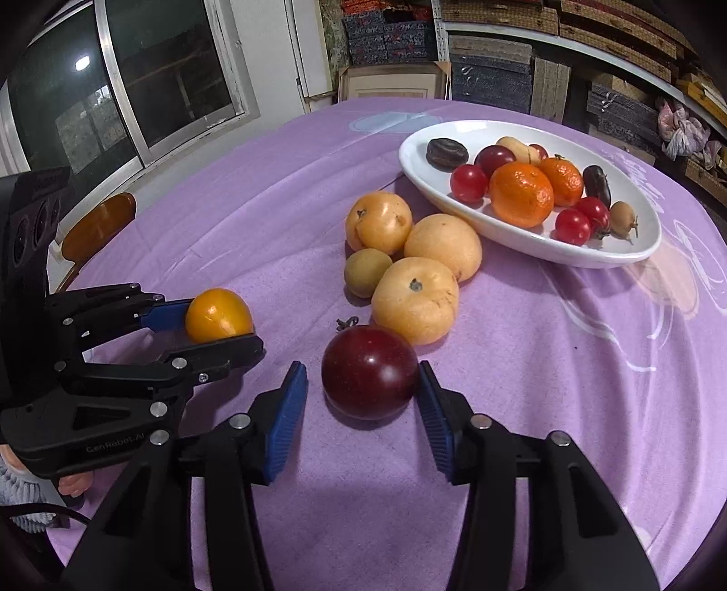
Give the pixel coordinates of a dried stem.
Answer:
[346,323]

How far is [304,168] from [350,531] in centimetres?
34.5

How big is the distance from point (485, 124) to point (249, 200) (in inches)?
11.53

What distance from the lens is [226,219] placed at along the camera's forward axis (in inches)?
10.12

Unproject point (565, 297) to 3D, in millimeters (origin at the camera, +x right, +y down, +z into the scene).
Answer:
(130, -1, 141)

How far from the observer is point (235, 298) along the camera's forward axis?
5.63 inches

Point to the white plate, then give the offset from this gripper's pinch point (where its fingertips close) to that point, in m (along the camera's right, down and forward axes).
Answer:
(590, 259), offset (0.128, -0.059, -0.014)

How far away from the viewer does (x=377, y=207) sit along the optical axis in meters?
0.163

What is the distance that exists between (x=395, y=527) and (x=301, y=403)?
6.8cm

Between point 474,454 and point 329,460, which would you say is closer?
point 474,454

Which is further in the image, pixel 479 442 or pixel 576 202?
pixel 576 202

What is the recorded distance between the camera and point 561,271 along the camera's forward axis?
0.153 meters

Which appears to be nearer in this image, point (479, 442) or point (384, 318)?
point (479, 442)

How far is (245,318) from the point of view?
141mm

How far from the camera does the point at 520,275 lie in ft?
0.519

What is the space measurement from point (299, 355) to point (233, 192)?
262 millimetres

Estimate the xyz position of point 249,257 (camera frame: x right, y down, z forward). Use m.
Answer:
(-0.088, -0.033, 0.210)

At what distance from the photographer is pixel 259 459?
64 mm

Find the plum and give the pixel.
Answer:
(369, 372)

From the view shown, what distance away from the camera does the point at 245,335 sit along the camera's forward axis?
13.3 centimetres
